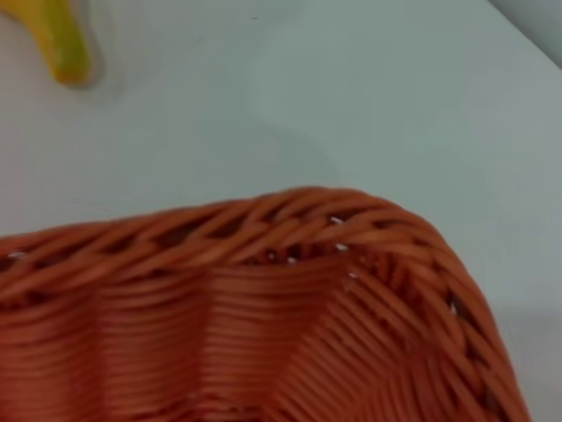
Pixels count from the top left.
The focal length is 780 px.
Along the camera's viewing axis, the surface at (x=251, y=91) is 0.271 m out.
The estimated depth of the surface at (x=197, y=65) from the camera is 0.272 m.
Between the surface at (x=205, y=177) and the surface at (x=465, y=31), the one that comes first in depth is the surface at (x=205, y=177).
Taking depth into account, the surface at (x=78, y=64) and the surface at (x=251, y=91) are 0.057 m apart.
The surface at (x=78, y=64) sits 0.253 m from the camera.
